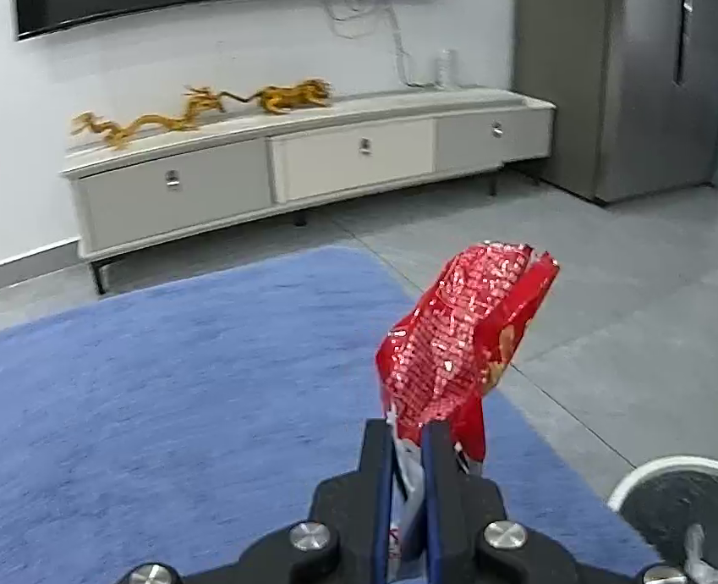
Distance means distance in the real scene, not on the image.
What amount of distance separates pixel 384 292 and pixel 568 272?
1164mm

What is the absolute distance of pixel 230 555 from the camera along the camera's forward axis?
0.258 m

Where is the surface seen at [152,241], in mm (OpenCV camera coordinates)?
(-635, -154, 1502)

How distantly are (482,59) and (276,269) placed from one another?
74.69 inches

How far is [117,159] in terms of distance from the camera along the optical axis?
4.408ft

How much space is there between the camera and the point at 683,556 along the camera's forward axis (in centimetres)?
53.6

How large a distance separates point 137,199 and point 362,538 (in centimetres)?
152.6

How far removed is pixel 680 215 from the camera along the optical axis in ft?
6.132

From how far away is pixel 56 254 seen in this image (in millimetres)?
1608

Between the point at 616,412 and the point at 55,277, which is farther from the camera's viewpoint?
the point at 55,277

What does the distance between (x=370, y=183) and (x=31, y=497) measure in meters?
1.593

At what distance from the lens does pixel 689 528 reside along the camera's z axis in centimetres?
53.8

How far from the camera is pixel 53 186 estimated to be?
152.1cm

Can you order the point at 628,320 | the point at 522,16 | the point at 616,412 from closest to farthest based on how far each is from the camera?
the point at 616,412 < the point at 628,320 < the point at 522,16

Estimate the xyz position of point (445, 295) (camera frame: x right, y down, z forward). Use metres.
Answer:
(0.025, 0.001, 0.150)

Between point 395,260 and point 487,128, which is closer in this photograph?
point 395,260

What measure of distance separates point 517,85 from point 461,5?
0.455 meters

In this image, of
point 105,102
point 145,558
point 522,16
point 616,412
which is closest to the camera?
point 145,558

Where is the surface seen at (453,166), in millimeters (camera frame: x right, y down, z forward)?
(349, -471, 1883)

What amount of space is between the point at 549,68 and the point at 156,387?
2.068 m

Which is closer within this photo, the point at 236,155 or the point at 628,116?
the point at 236,155

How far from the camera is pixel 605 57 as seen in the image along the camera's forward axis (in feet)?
5.402

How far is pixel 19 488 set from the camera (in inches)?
11.53
